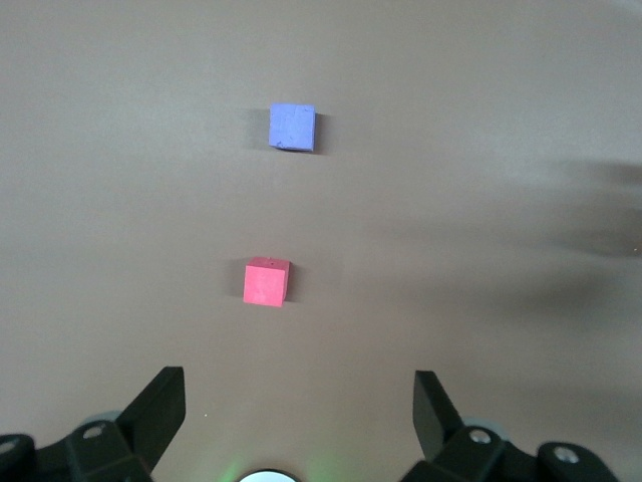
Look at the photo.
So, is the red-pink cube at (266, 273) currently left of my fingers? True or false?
true
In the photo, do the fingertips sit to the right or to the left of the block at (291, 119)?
right
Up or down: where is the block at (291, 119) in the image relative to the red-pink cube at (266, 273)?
up
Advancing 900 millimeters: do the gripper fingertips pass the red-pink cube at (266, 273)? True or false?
true
